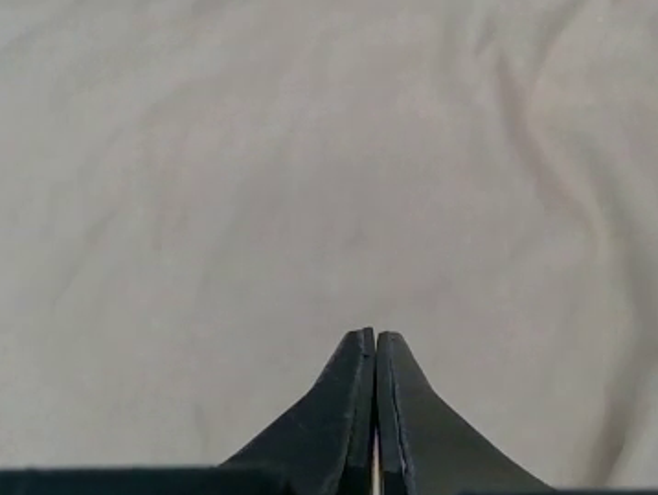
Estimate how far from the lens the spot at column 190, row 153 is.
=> 274mm.
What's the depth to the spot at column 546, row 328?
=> 262mm.
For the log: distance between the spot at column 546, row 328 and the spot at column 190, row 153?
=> 147mm.
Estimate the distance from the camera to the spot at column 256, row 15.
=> 265mm.
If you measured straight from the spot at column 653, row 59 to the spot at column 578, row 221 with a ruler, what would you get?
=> 62mm.
